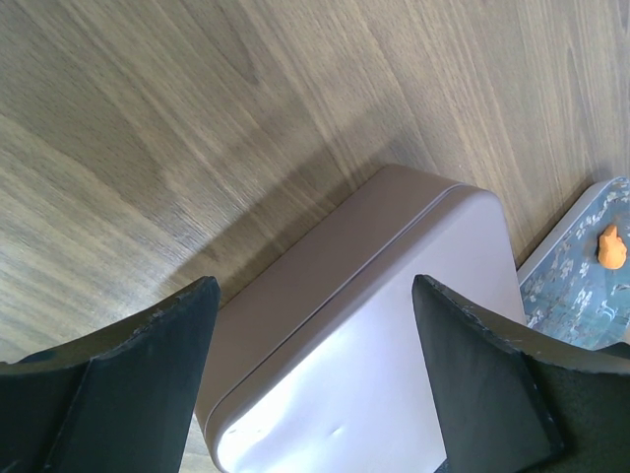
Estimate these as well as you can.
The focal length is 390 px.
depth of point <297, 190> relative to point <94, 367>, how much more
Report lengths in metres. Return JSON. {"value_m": 0.138}
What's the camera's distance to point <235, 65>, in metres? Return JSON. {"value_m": 0.170}
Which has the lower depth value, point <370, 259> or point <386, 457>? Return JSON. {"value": "point <370, 259>"}
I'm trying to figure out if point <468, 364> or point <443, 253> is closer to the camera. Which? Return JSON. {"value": "point <468, 364>"}
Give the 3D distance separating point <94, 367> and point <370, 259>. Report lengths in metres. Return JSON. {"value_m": 0.129}
